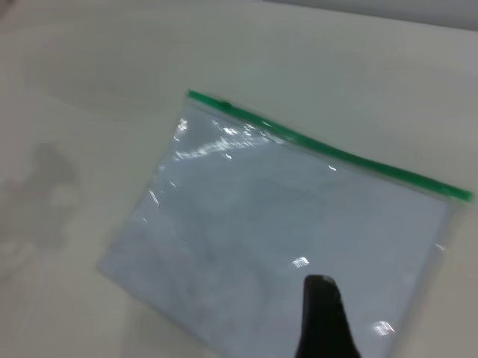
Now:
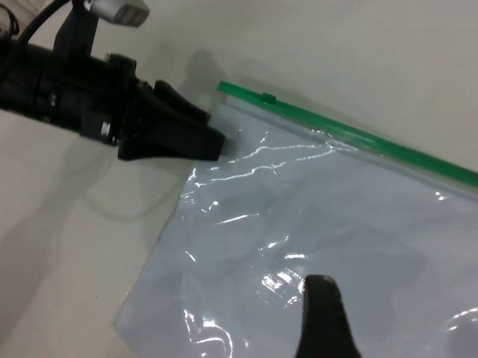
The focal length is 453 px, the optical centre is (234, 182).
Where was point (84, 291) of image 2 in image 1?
[70, 239]
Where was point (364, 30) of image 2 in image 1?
[290, 69]
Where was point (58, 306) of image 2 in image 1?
[46, 251]
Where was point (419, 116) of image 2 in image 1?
[321, 122]
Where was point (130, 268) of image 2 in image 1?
[113, 219]
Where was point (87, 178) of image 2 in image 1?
[70, 156]
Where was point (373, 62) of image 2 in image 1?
[295, 88]
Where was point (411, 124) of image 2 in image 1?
[317, 126]
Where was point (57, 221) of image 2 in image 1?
[41, 189]
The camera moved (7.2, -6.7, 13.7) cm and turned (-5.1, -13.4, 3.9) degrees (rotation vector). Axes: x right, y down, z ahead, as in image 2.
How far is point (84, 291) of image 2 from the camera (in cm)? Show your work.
Match in image 1: (70, 239)
Lens distortion: small
With the camera's turn undone = (70, 239) rotated by (5.1, 13.4, -3.9) degrees = (186, 203)
Shift in x = 186 - 84 = 102 px
Pixels from centre = 186 - 234 = -48 px
Depth = (focal length × move right - pixels from centre × move ahead) / shift = (453 × 7.2 - (-48) × 13.7) / 102 = (3261.6 - (-657.6)) / 102 = 3919.2 / 102 = 38.4 cm
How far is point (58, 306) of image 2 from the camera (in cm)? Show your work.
Match in image 1: (46, 251)
Lens distortion: small
With the camera's turn undone = (46, 251) rotated by (5.1, 13.4, -3.9) degrees = (166, 215)
Shift in x = 166 - 58 = 108 px
Pixels from centre = 166 - 234 = -68 px
Depth = (focal length × move right - pixels from centre × move ahead) / shift = (453 × 7.2 - (-68) × 13.7) / 108 = (3261.6 - (-931.6)) / 108 = 4193.2 / 108 = 38.8 cm
